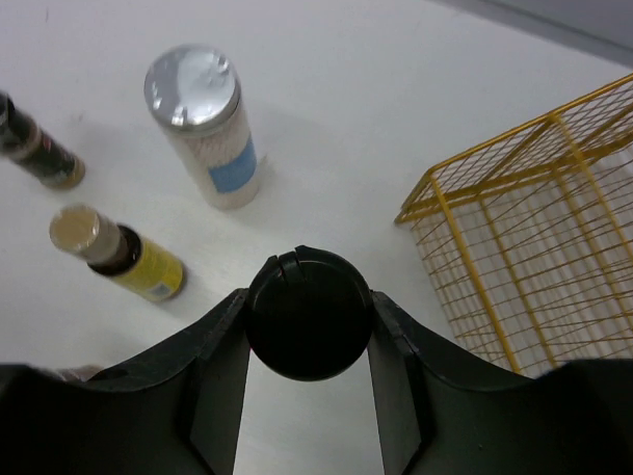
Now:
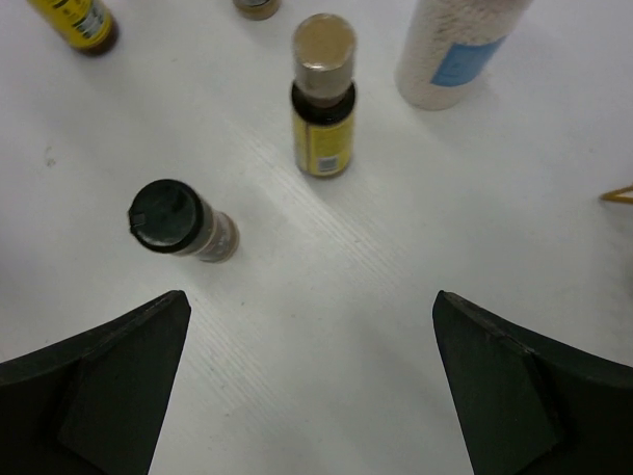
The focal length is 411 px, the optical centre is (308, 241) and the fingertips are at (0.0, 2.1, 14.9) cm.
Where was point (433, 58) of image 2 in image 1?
[208, 179]
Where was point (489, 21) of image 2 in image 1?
[217, 150]
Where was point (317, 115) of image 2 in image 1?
[116, 268]
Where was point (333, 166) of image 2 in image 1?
[166, 289]
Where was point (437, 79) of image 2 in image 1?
[220, 190]
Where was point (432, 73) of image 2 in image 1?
[214, 188]
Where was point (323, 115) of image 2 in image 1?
[121, 265]
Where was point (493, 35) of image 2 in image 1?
[231, 154]
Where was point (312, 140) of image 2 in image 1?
[126, 284]
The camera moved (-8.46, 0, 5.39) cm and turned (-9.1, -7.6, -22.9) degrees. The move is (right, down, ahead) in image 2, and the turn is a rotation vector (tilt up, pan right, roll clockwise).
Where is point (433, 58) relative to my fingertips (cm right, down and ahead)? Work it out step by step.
Same point in image 1: (208, 179)
Lens distortion: small
Without the rotation = (208, 179) rotated by (9.1, 7.6, 22.9) degrees = (305, 89)
Parallax in x = 305 - 433 = -128 px
Pixels from centre = 305 - 308 = -3 px
Depth = (focal length * move right - pixels from centre * move ahead) / parallax = (411 * (-8.46) - (-3) * 5.39) / (-128) = (-3477.06 - (-16.17)) / (-128) = -3460.89 / (-128) = 27.0 cm
Right of the camera ≈ 8.4 cm
Down from the camera ≈ -12.1 cm
Offset = (right, down, depth) - fingertips = (8.4, -12.1, 27.0) - (0.0, 2.1, 14.9) = (8.4, -14.2, 12.1) cm
If I closed now, would that point be between the fingertips? no
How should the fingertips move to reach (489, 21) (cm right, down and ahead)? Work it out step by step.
Same point in image 1: (217, 150)
Lens distortion: small
Without the rotation = (217, 150) rotated by (9.1, 7.6, 22.9) degrees = (325, 63)
Parallax in x = 325 - 489 = -164 px
Pixels from centre = 325 - 308 = 17 px
Depth = (focal length * move right - pixels from centre * move ahead) / parallax = (411 * (-8.46) - 17 * 5.39) / (-164) = (-3477.06 - 91.63) / (-164) = -3568.69 / (-164) = 21.8 cm
Right of the camera ≈ 9.7 cm
Down from the camera ≈ -11.9 cm
Offset = (right, down, depth) - fingertips = (9.7, -11.9, 21.8) - (0.0, 2.1, 14.9) = (9.7, -14.0, 6.9) cm
If I closed now, would that point be between the fingertips? no
